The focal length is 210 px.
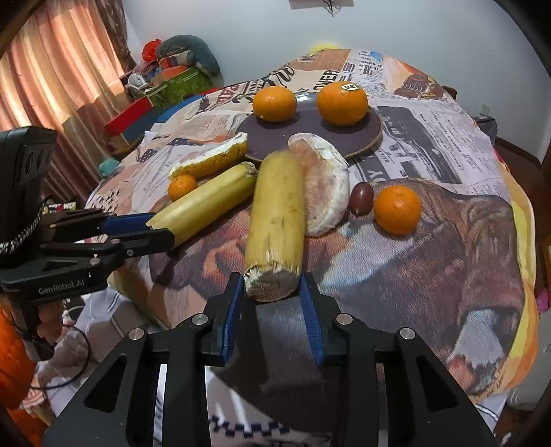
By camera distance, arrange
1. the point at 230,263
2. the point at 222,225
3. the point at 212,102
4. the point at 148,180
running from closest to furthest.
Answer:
the point at 230,263 < the point at 222,225 < the point at 148,180 < the point at 212,102

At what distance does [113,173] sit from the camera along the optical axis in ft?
1.179

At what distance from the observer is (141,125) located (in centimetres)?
90.4

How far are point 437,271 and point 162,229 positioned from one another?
207 mm

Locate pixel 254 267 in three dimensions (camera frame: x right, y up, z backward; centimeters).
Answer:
(-0.8, -2.1, -11.1)

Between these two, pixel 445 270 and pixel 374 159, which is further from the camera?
pixel 374 159

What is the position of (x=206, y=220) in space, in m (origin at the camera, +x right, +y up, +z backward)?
(-0.052, 0.007, -0.172)

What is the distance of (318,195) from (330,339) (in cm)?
11.2

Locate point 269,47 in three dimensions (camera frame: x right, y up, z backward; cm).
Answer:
(-0.2, 130.1, -112.3)

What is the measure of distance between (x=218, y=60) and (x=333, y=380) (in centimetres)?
193.7

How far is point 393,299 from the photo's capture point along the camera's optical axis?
0.368ft

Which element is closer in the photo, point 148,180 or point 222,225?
point 222,225

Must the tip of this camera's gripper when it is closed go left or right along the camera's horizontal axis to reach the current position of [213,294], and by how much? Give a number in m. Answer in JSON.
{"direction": "left", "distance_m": 0.040}

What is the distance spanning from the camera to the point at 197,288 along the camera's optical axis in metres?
0.147

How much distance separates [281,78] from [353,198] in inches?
19.21

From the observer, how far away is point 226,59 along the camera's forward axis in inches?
50.29

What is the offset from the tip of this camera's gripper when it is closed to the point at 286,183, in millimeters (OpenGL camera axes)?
(10, 67, -13)

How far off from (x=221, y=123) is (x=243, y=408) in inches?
14.69

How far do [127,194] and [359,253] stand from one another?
1.049 ft

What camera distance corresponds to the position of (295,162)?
161 mm

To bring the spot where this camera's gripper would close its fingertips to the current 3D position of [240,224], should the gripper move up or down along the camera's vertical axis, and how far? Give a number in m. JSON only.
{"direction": "up", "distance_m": 0.039}

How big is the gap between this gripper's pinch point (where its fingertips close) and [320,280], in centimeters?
3.2

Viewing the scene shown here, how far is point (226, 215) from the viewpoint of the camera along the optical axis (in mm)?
186

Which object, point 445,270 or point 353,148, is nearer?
point 445,270

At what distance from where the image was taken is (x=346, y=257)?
13.7 cm

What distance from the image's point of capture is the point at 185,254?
0.168 metres

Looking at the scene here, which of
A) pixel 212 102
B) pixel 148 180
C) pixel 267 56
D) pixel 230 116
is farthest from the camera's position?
pixel 267 56
